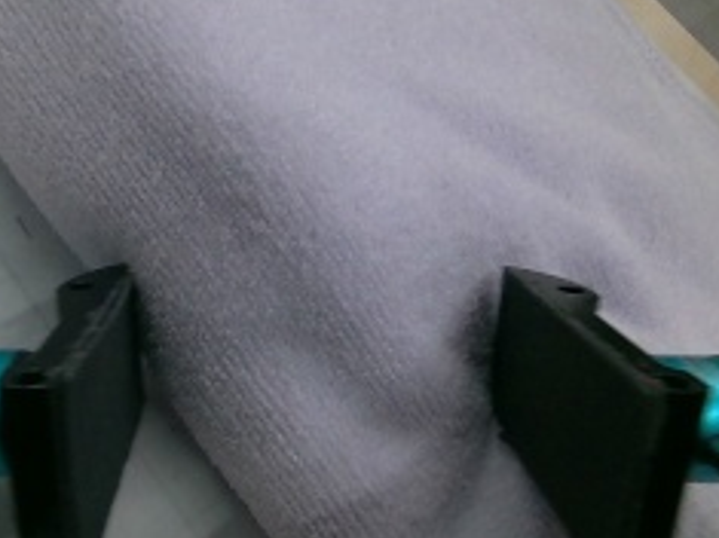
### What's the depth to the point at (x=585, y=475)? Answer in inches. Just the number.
3.1

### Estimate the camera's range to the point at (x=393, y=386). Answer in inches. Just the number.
3.4

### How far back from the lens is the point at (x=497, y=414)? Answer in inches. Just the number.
3.8

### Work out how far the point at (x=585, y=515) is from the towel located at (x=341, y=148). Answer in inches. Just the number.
2.1

